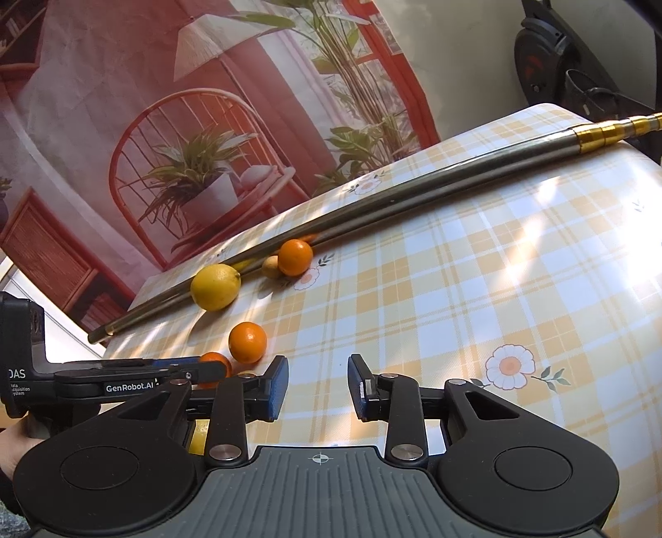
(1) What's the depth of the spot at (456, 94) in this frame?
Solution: The distance from the camera to the spot at (456, 94) is 97.7 cm.
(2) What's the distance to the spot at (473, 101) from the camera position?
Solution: The distance from the camera to the spot at (473, 101) is 97.7 cm.
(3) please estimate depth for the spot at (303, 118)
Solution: The camera depth at the spot at (303, 118) is 69.1 cm.
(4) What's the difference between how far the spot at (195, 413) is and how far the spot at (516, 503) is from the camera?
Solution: The distance from the camera to the spot at (195, 413) exceeds that to the spot at (516, 503) by 4.5 cm.
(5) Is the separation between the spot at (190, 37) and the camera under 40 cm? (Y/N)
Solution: N
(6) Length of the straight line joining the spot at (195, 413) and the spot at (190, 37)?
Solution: Straight-line distance, the spot at (195, 413) to the spot at (190, 37): 76.2 cm.
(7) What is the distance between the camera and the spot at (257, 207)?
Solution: The spot at (257, 207) appears at a camera distance of 73.8 cm.
